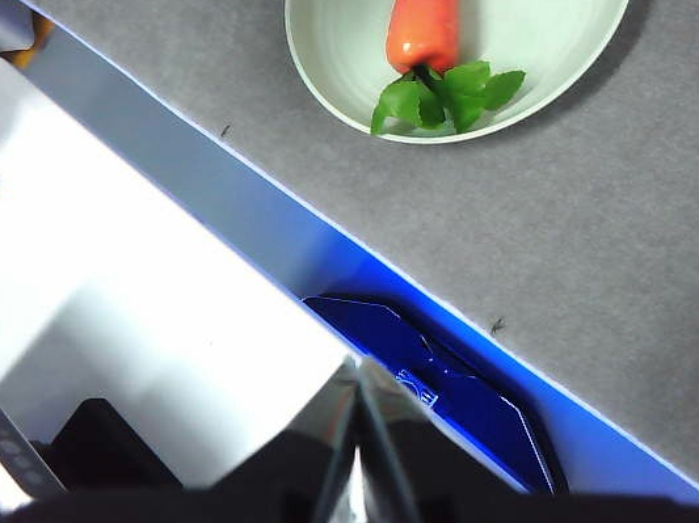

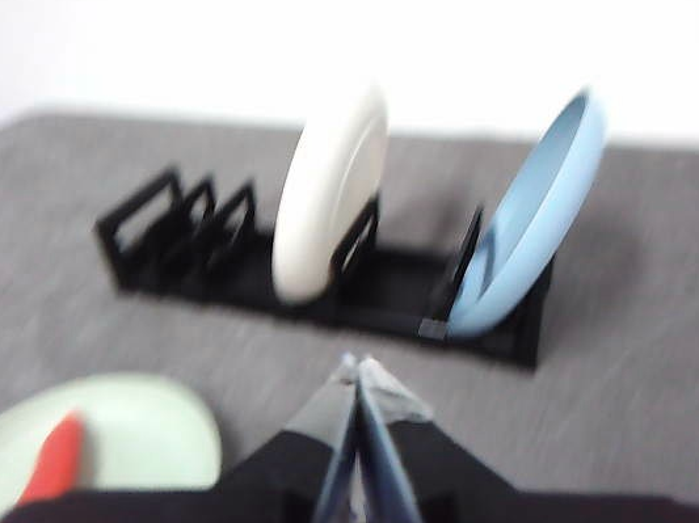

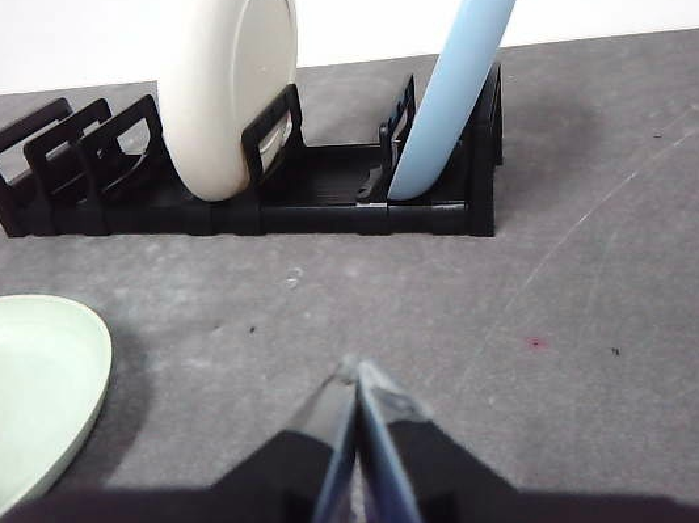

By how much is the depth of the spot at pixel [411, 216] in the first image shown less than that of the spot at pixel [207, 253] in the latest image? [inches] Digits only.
3.2
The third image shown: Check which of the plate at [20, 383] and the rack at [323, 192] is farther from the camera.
rack
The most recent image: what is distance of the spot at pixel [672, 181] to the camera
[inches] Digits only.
15.8
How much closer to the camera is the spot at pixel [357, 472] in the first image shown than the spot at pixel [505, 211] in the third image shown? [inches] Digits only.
11.0
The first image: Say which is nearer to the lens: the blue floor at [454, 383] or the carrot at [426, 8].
carrot
